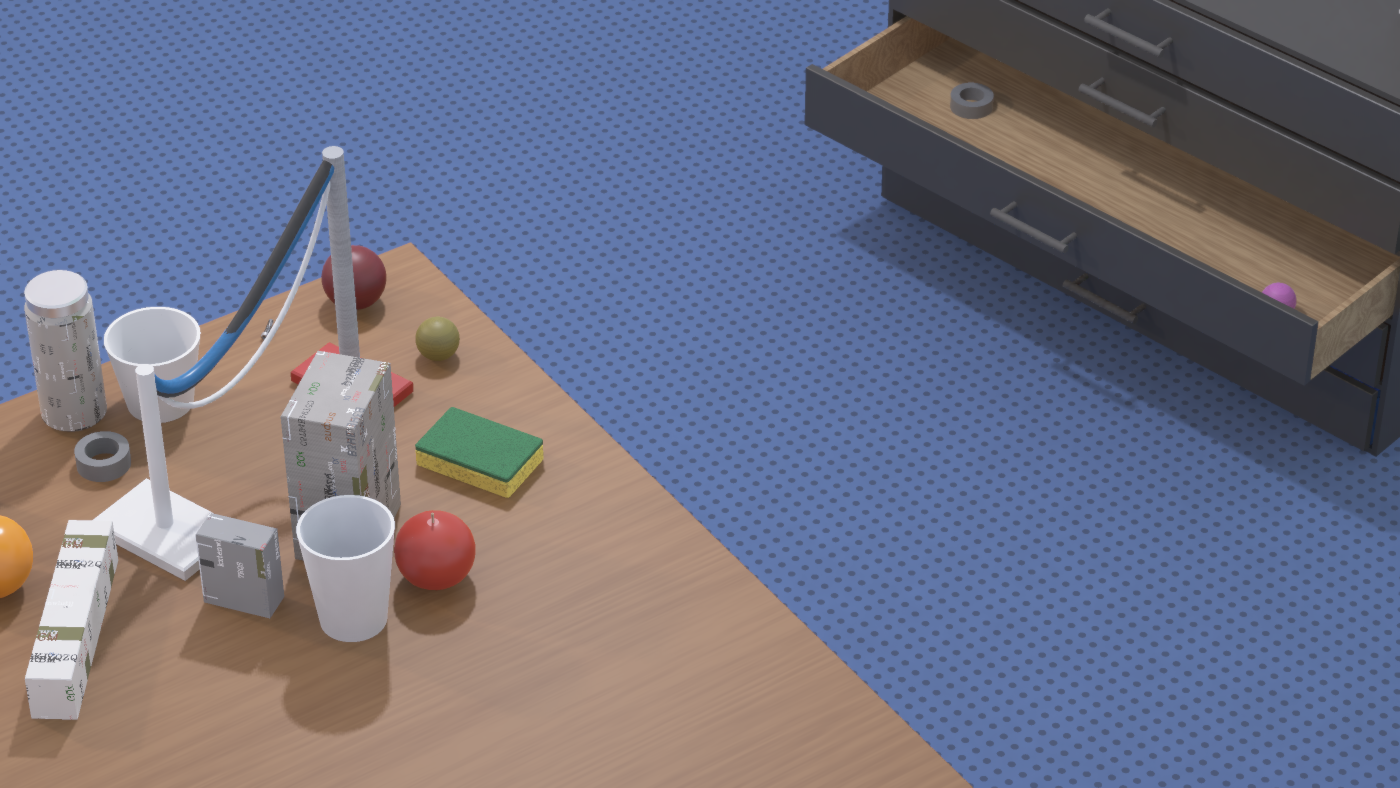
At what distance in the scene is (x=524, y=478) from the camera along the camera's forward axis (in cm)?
323.0

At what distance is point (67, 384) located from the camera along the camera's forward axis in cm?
324.5

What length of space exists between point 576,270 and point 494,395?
1253 millimetres

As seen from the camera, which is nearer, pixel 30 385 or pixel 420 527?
pixel 420 527

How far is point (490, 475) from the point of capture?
320.5cm

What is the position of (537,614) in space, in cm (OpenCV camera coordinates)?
(-14.4, 19.6, 309.3)

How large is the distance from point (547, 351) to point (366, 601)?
1431 millimetres

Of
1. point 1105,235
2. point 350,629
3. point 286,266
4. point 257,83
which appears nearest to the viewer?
point 350,629

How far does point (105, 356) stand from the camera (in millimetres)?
4435

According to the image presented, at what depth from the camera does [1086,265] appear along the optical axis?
4.215 meters

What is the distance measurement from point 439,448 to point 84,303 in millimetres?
352

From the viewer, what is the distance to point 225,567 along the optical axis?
306.7cm

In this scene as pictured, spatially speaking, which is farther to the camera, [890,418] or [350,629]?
[890,418]

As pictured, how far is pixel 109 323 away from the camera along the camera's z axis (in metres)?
4.487

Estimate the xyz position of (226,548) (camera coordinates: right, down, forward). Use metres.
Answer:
(-0.414, 0.135, 3.051)

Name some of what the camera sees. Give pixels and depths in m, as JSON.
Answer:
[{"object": "cup", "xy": [156, 347], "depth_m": 3.325}]

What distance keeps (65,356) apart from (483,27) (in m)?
1.880

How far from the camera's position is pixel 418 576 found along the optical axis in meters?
3.084
